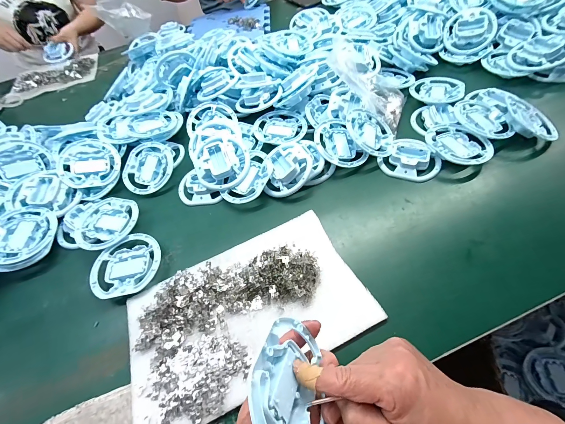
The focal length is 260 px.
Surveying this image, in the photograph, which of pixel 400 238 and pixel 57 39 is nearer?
pixel 400 238

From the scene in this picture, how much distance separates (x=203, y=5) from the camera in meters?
1.228

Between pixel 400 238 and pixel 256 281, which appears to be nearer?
pixel 256 281

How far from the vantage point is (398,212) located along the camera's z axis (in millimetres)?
418

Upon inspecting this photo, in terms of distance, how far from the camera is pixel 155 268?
0.388 meters

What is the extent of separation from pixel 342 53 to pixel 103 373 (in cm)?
70.1

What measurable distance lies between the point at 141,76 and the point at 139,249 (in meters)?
0.498

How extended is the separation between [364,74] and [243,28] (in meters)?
0.556

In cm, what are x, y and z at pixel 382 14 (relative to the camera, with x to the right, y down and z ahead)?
(29.4, -58.1, 76.6)

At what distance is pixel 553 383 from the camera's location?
529 mm

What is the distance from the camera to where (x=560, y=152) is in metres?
0.473

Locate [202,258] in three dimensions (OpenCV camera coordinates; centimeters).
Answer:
(-13.2, 7.5, 42.5)

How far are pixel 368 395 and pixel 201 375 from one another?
0.199 meters

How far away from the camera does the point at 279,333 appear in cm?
23.2

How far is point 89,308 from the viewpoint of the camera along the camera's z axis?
0.391m

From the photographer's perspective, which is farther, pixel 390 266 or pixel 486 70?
pixel 486 70

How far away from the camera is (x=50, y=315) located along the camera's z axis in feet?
1.292

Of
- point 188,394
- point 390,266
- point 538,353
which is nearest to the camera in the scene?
point 188,394

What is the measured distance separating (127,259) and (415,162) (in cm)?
50.7

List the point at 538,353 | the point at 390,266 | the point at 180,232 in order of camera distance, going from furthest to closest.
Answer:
the point at 538,353 → the point at 180,232 → the point at 390,266

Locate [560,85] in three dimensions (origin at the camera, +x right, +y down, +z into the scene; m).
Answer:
(0.588, -0.268, 0.549)

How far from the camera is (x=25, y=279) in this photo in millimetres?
419

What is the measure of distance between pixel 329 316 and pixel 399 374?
0.137m
